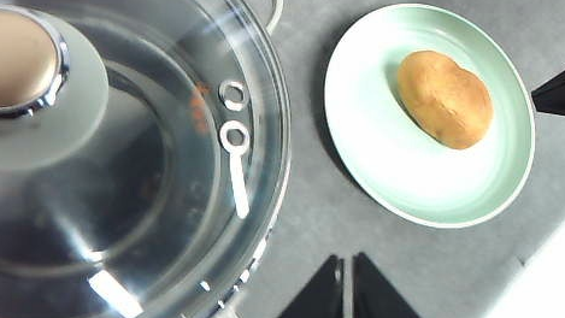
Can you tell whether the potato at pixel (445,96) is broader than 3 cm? yes
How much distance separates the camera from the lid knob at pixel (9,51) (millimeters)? about 205 mm
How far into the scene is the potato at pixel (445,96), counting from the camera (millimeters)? about 458 mm
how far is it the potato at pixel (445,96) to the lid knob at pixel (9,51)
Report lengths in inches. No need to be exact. about 13 in
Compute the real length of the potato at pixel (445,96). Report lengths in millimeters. about 92 mm
